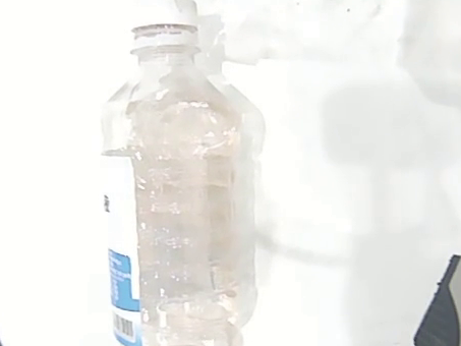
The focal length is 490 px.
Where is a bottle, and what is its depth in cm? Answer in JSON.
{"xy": [174, 137], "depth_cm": 21.6}
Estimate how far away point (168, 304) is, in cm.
22.9
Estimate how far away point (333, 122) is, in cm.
24.8
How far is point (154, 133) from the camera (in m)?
0.211
